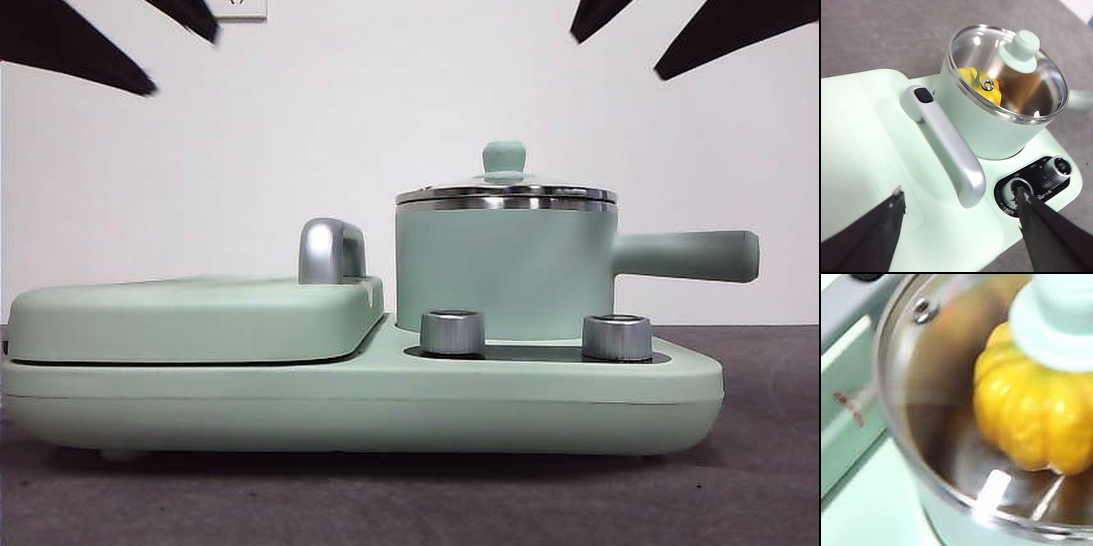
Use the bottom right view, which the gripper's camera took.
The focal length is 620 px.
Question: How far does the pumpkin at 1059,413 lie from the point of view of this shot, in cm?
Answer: 27.2 centimetres

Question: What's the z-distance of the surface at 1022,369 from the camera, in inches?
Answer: 11.1 inches

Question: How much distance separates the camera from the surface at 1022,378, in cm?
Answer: 28.0 centimetres

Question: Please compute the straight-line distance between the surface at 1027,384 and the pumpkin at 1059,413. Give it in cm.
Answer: 2.0 centimetres

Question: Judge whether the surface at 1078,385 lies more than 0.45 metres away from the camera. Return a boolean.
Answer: False

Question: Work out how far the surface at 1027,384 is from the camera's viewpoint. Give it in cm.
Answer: 27.8 centimetres

